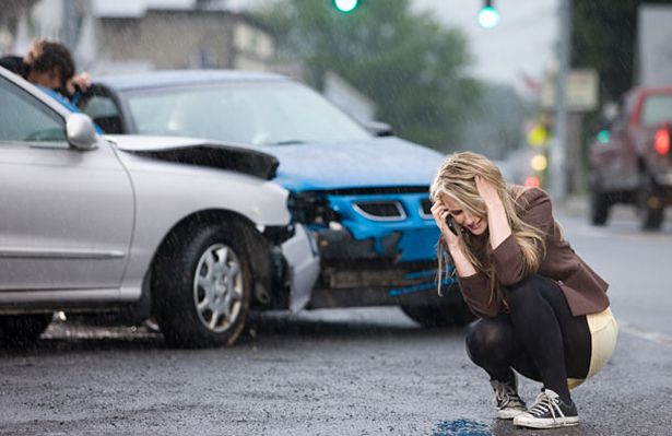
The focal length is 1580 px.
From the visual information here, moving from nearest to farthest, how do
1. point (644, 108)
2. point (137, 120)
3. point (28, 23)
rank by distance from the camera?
1. point (137, 120)
2. point (644, 108)
3. point (28, 23)

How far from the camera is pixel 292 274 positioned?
27.7ft

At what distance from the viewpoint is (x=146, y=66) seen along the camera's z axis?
39969 mm

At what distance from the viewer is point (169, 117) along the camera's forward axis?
31.9 ft

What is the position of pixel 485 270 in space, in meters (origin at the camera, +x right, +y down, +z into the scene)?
(0.54, 0.19, 5.70)

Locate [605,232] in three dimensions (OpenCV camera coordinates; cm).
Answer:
(383, 20, 2241)

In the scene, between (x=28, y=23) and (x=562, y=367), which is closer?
(x=562, y=367)

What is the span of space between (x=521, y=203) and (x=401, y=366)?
7.10 ft

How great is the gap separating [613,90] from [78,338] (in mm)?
40366

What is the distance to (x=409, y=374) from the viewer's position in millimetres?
7359

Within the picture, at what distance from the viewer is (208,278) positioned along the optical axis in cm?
827

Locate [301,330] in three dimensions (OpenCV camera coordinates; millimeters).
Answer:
(-213, 686, 9633)

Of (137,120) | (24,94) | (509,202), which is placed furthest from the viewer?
(137,120)

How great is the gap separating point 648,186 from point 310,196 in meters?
13.6

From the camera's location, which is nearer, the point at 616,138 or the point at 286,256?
the point at 286,256

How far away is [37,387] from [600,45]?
42.7m

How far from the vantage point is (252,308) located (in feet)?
28.6

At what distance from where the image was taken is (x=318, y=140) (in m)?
9.83

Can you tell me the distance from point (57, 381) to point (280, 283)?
1932 mm

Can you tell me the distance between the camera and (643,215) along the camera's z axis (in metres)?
22.4

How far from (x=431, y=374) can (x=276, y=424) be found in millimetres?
1739

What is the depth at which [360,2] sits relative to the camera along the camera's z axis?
55.1ft
